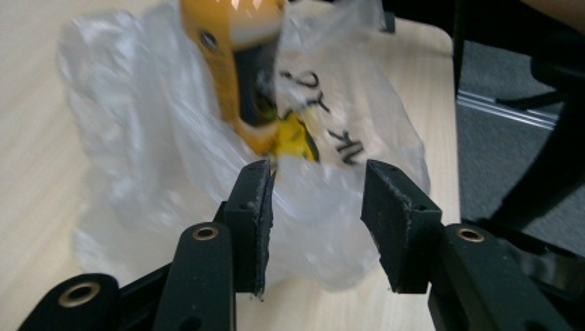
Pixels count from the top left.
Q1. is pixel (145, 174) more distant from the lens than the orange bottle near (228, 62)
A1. yep

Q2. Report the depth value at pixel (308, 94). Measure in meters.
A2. about 0.265 m

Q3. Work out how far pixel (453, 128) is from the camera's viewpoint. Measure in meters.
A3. about 0.298 m

